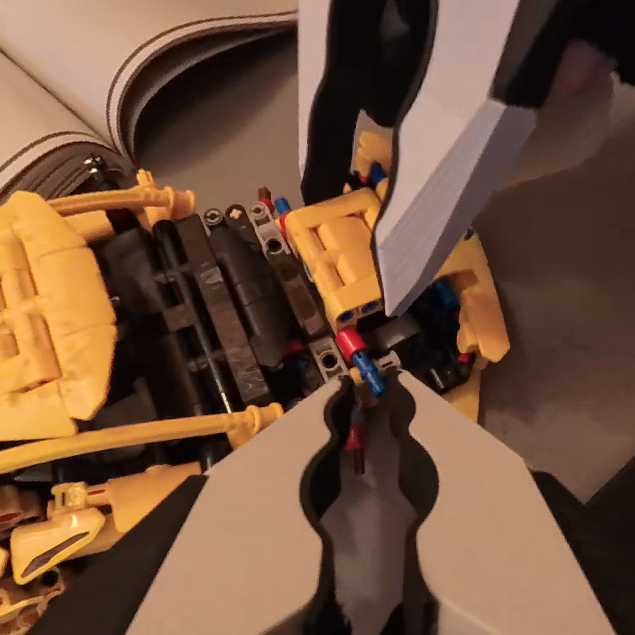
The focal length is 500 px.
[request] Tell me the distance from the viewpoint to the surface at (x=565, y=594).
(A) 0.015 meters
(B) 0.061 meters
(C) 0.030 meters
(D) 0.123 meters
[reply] B
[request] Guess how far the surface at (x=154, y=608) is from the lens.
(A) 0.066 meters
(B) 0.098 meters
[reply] A
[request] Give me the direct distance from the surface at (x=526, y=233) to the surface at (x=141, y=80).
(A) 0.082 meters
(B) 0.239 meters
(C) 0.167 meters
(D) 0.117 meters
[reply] C
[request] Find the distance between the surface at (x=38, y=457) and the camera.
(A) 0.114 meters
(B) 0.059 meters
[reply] A
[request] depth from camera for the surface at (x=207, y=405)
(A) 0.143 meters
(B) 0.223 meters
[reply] A
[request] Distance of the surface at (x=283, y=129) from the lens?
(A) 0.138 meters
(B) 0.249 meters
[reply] B
